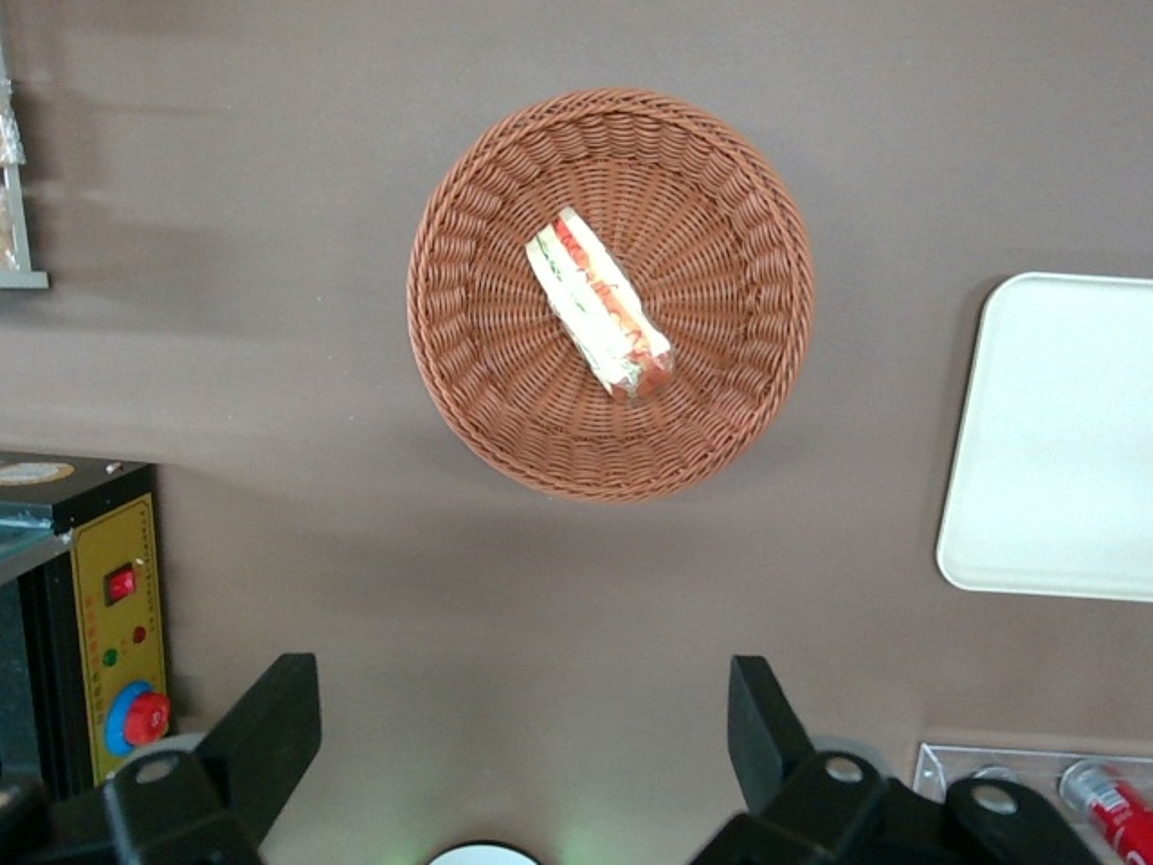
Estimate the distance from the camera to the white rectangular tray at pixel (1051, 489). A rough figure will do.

58 cm

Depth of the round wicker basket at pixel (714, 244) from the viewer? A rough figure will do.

53 cm

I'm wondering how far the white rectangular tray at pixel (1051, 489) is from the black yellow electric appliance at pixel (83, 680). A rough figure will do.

78 cm

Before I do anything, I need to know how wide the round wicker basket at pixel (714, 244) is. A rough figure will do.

29 cm

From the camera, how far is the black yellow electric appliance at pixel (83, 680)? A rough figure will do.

53 cm

